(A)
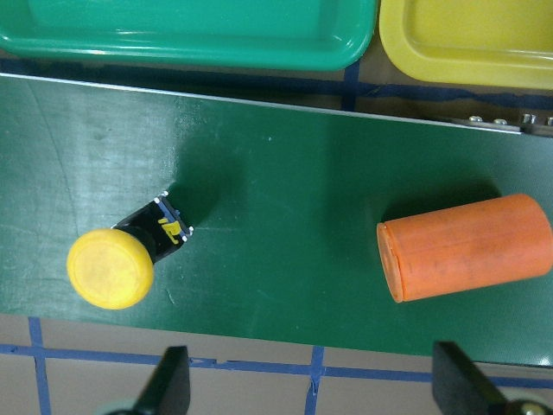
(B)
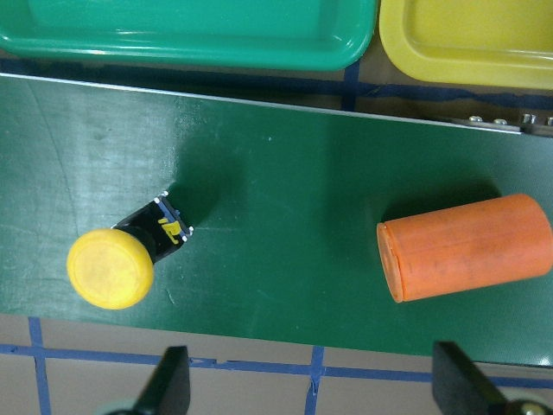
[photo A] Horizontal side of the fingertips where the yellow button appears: left
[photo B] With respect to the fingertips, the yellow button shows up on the left side of the frame.
